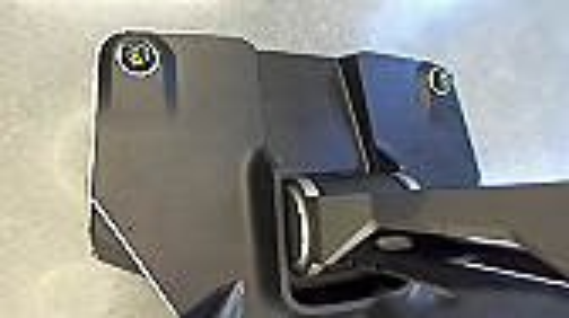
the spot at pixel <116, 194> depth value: 39cm
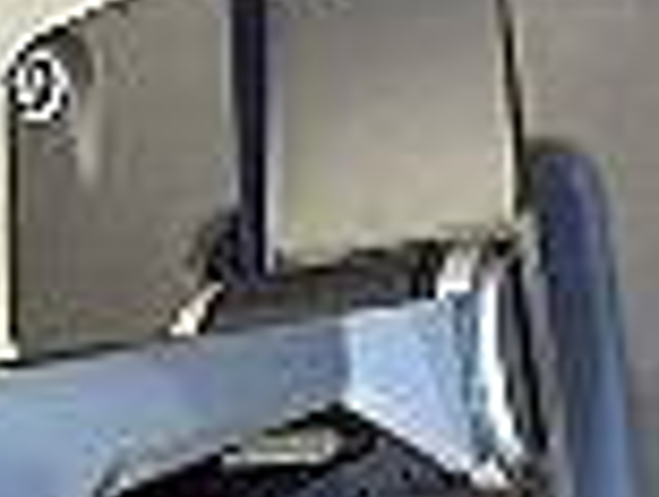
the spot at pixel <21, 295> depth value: 62cm
